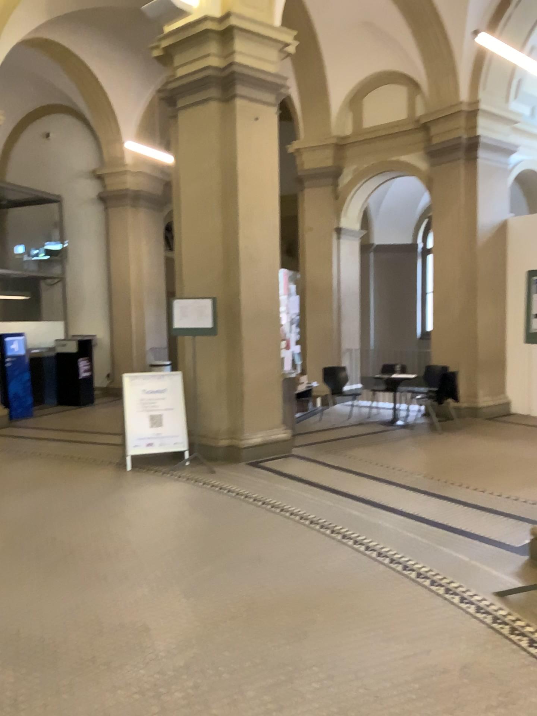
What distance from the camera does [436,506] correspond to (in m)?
4.86

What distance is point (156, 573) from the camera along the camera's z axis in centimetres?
367

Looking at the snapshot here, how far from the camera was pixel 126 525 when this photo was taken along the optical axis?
4500 mm

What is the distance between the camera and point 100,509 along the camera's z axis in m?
4.88

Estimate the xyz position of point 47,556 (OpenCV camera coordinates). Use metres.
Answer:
(-1.47, 1.33, 3.96)

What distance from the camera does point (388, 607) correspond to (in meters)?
3.21

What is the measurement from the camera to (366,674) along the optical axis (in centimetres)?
264

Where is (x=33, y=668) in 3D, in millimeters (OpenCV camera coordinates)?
(-1072, 1419, 2721)

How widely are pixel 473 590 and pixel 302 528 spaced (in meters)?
1.38

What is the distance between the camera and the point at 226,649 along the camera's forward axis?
285 centimetres

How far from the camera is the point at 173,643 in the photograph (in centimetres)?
290

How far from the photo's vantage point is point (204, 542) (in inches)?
163

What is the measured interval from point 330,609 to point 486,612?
817 millimetres

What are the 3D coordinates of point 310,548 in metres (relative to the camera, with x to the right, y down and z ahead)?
(0.28, 1.30, 4.05)
